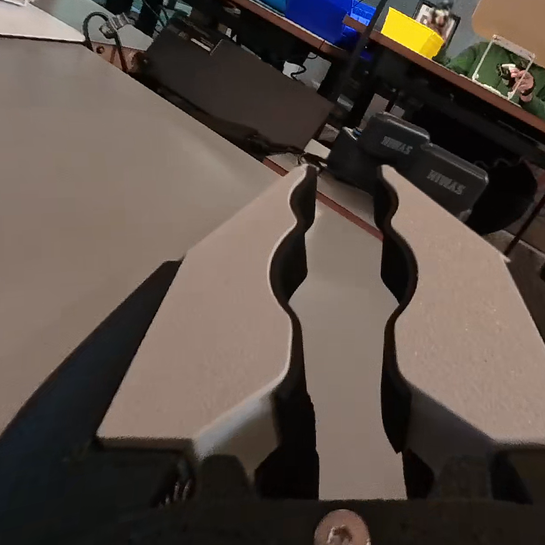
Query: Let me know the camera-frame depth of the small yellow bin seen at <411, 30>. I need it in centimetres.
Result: Depth: 172.6 cm.
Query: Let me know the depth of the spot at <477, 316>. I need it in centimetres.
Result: Depth: 7.9 cm.
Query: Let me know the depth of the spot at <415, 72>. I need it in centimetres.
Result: Depth: 155.6 cm.
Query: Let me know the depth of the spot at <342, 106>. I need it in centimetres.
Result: Depth: 206.0 cm.
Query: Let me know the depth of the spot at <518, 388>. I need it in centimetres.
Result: Depth: 6.8 cm.
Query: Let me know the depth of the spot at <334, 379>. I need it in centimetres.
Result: Depth: 24.5 cm.
